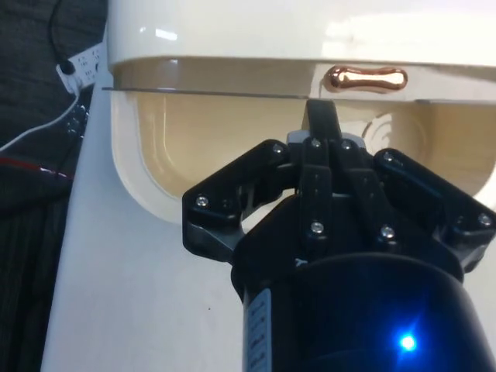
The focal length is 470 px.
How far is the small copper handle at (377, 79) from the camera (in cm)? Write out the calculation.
Real size ≈ 4.7 cm
Endpoints: (324, 79), (407, 80)
Apparent size = √((407 - 324)² + (80 - 79)²) = 83 px
Depth = focal length · real size / apparent size = 470 · 4.7 / 83 = 26.6 cm
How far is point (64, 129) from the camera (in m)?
1.31
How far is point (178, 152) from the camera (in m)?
0.53
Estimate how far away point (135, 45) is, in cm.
26.6
